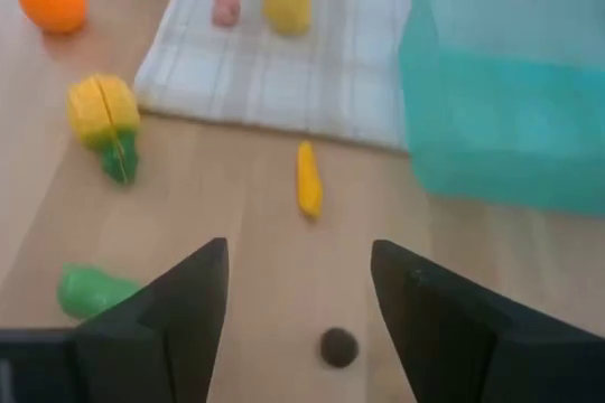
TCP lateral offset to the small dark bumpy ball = 41 millimetres to the right
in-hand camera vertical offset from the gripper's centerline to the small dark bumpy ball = 112 millimetres down
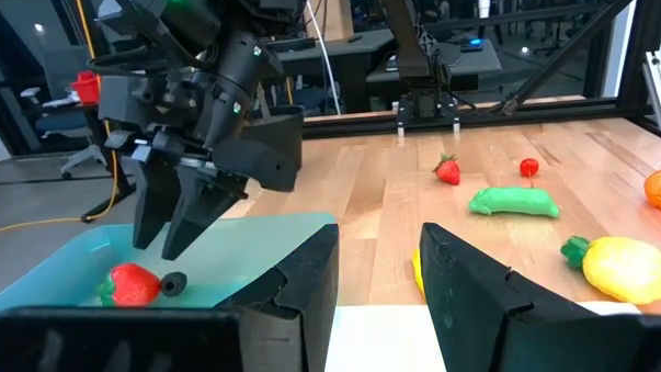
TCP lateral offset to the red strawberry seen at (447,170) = 125 millimetres to the right
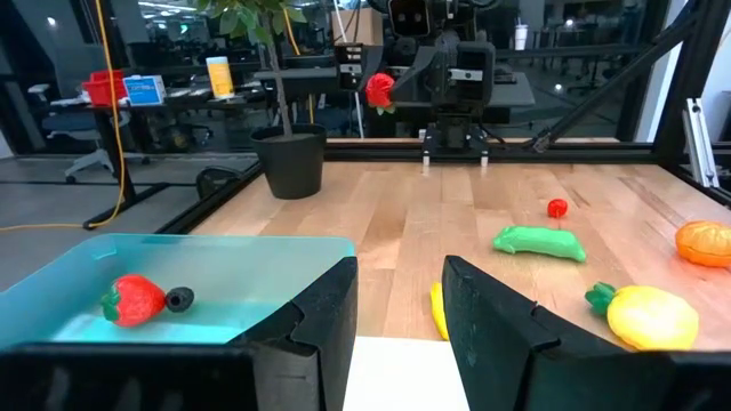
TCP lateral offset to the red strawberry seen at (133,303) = 212 millimetres to the left
